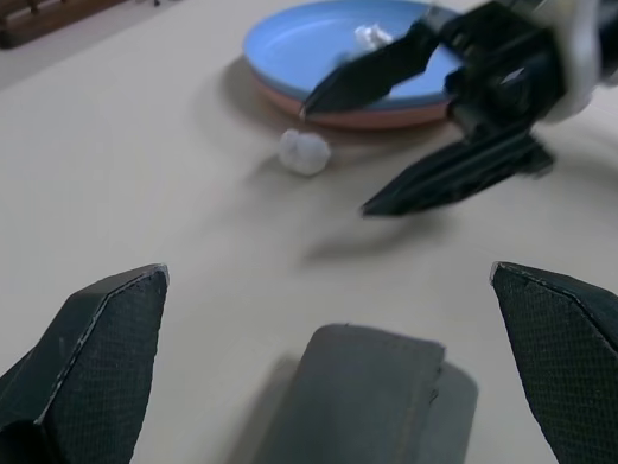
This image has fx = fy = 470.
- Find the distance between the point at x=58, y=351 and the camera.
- 0.063 metres
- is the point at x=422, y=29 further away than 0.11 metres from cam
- Yes
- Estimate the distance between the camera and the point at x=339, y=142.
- 0.314 metres
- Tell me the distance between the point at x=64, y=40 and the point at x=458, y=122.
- 0.434 metres
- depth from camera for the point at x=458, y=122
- 0.231 metres
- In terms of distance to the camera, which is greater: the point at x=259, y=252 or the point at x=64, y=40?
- The point at x=64, y=40
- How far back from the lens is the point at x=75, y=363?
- 0.062 metres
